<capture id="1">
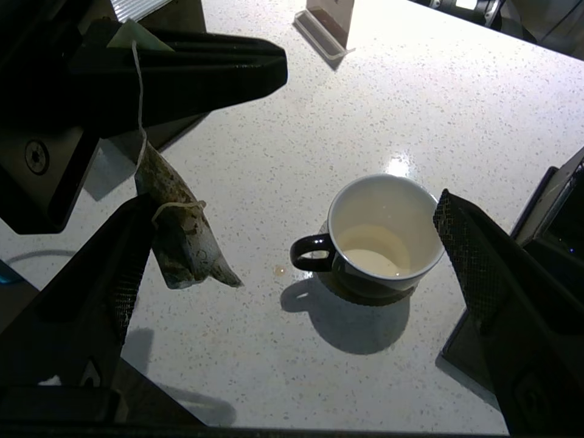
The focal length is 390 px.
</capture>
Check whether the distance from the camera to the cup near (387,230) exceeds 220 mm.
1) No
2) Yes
2) Yes

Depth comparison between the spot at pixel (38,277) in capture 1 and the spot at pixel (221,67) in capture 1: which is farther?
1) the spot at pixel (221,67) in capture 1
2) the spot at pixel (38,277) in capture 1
2) the spot at pixel (38,277) in capture 1

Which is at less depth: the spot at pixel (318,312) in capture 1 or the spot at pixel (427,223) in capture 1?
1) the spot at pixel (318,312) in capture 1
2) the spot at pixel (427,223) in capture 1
2) the spot at pixel (427,223) in capture 1

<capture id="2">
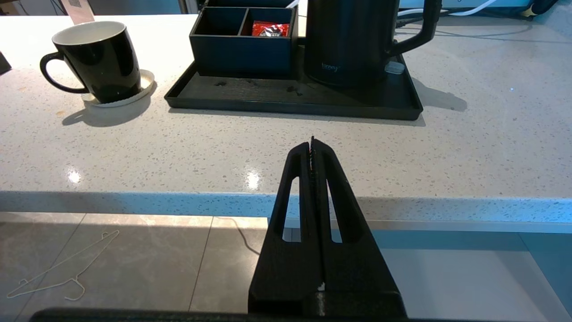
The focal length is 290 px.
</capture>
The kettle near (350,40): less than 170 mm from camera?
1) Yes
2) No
2) No

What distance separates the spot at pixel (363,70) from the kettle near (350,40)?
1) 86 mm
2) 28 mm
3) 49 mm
3) 49 mm

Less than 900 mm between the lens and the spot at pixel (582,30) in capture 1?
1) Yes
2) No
2) No

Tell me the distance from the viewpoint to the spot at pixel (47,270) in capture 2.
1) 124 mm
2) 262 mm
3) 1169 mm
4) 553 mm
3) 1169 mm

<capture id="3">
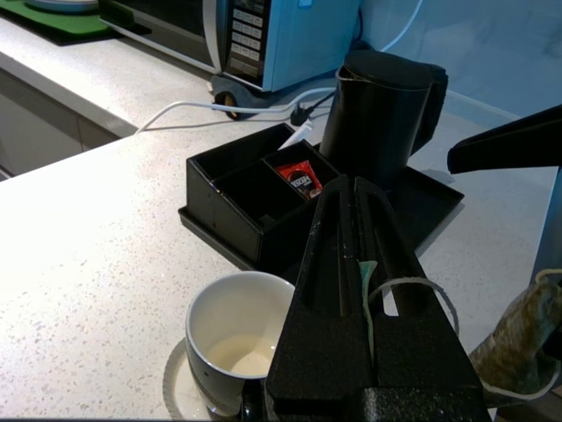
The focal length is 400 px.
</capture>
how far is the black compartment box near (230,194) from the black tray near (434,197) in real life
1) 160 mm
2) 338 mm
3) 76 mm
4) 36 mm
2) 338 mm

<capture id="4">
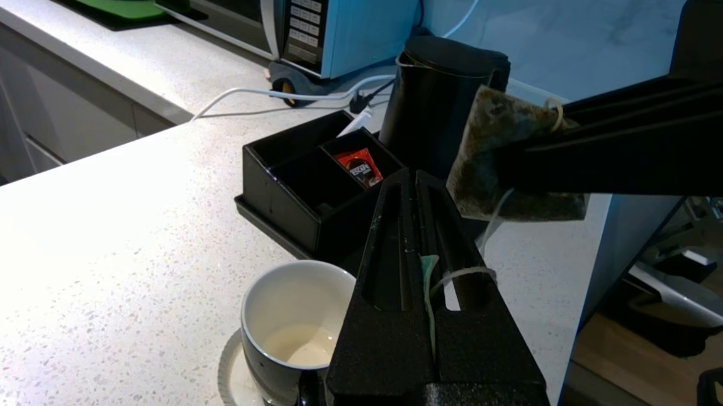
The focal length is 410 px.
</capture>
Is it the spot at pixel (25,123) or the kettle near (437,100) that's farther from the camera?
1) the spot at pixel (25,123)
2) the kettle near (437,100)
1) the spot at pixel (25,123)

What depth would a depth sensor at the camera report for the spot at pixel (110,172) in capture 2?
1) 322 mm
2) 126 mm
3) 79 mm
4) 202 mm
1) 322 mm

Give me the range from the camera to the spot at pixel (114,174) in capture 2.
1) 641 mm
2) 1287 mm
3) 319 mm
3) 319 mm

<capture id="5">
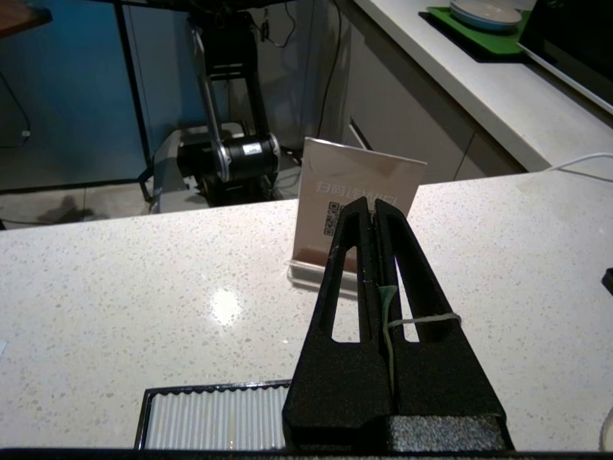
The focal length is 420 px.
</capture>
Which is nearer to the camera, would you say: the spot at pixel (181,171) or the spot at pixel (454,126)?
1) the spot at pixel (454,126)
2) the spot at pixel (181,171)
1) the spot at pixel (454,126)

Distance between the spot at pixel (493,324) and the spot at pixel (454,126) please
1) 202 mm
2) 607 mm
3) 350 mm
2) 607 mm

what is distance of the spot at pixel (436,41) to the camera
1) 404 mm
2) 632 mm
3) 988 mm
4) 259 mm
3) 988 mm

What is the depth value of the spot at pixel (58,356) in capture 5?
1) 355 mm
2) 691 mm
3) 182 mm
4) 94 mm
1) 355 mm

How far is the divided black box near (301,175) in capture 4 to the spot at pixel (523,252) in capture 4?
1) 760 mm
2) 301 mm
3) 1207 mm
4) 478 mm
2) 301 mm

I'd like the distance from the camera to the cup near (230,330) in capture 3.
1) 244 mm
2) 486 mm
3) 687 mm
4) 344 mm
4) 344 mm

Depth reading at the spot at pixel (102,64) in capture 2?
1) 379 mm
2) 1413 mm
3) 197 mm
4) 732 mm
1) 379 mm

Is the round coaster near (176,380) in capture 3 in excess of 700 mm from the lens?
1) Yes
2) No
2) No

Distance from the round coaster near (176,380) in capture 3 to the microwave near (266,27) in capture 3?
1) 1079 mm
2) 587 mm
2) 587 mm

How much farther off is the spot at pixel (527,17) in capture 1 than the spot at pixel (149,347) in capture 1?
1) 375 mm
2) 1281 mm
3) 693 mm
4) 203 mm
2) 1281 mm

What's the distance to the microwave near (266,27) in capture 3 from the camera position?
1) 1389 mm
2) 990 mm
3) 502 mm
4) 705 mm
4) 705 mm

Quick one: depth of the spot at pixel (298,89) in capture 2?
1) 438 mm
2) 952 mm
1) 438 mm

